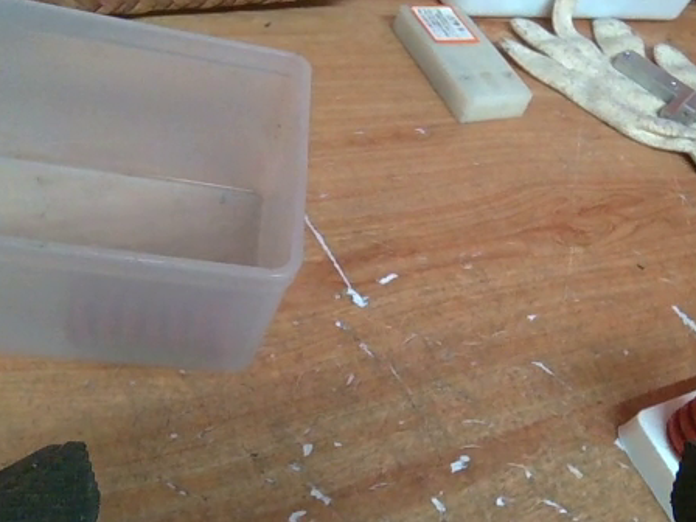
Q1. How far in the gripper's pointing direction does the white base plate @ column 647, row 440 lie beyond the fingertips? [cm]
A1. 10.9 centimetres

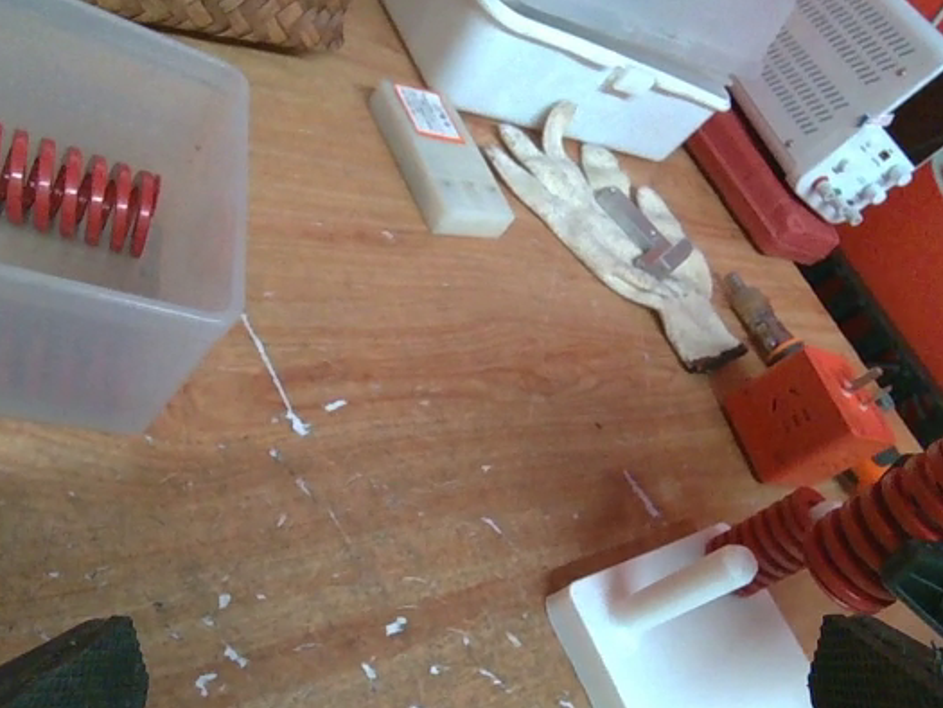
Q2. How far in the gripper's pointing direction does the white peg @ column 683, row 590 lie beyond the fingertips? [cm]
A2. 12.0 centimetres

